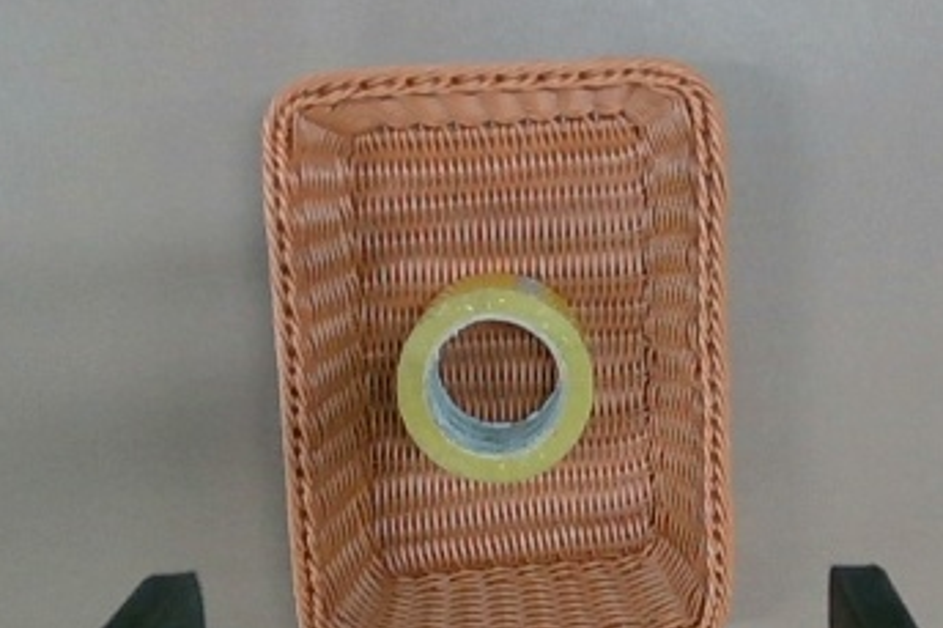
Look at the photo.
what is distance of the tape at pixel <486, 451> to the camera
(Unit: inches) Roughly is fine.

~24 in

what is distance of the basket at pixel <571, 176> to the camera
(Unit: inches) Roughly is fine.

~25 in

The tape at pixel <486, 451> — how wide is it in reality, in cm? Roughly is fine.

~11 cm

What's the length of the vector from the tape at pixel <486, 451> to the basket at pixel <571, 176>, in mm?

~165 mm

